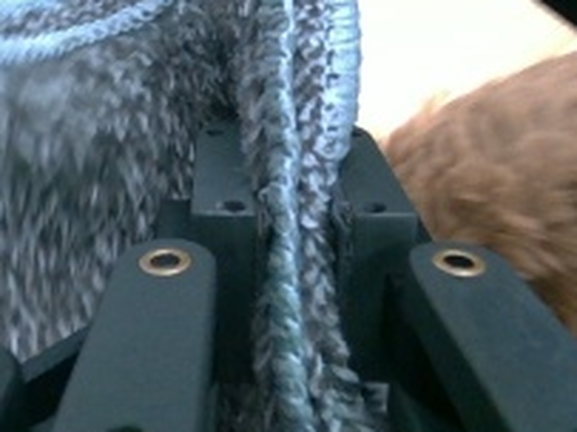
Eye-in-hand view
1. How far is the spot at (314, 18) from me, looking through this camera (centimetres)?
10.2
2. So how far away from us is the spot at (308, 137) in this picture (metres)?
0.095
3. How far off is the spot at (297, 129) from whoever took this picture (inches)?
3.7
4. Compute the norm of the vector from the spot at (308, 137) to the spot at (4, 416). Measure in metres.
0.058
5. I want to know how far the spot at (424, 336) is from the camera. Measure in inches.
2.9
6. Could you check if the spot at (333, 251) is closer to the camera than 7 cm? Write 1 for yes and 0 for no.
0
